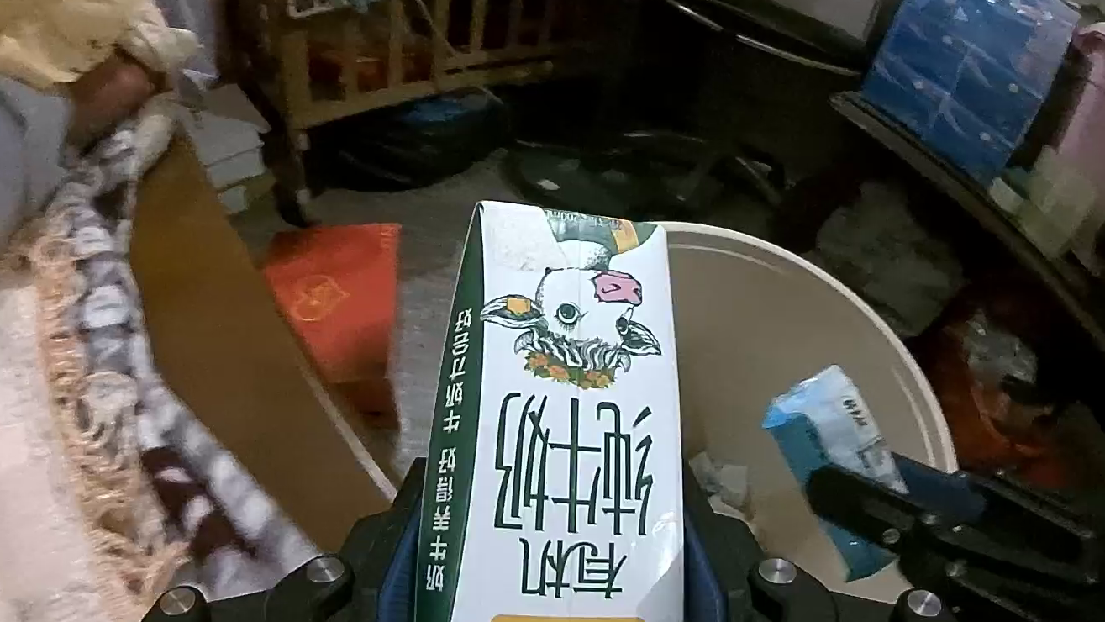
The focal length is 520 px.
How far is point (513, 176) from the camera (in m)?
1.097
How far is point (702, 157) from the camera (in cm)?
113.5
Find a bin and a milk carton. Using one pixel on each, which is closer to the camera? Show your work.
Bin: at (921, 392), depth ~ 25.3 cm
Milk carton: at (566, 473), depth ~ 9.1 cm
Comparison: 9.1 < 25.3
Closer to the camera: milk carton
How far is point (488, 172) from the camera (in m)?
1.118
